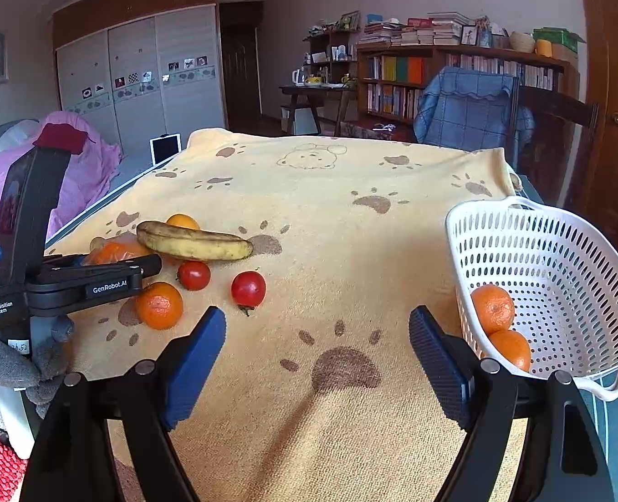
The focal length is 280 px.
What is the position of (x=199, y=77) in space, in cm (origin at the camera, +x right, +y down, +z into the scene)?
(-145.4, -224.2, 294.2)

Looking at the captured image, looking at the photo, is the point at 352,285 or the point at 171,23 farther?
the point at 171,23

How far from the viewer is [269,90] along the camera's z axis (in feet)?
14.501

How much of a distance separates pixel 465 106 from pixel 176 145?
1.496 m

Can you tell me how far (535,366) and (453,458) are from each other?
0.095 metres

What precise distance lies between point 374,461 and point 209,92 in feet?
12.967

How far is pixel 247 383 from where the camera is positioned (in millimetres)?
169

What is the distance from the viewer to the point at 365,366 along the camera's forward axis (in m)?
0.174

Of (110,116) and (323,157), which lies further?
(110,116)

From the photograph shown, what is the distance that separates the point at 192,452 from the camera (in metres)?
0.125

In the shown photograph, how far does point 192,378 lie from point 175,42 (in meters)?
3.995

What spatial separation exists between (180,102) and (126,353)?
3808mm

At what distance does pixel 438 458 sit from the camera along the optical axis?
114mm

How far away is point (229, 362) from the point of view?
18.1 cm

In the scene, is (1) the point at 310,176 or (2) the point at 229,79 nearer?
(1) the point at 310,176

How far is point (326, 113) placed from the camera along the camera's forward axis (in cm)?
296.8

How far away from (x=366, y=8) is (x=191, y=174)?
2.426m

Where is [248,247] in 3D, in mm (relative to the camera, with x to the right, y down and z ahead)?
(-57, -3, 263)

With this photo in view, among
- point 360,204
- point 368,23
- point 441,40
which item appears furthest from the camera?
point 368,23

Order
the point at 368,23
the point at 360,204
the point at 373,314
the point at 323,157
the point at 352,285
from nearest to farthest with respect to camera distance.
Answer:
the point at 373,314
the point at 352,285
the point at 360,204
the point at 323,157
the point at 368,23

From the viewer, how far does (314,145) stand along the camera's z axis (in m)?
0.493

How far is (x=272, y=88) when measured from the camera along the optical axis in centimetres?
428.3

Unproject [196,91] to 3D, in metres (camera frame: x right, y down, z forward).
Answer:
(-1.500, -2.064, 3.032)
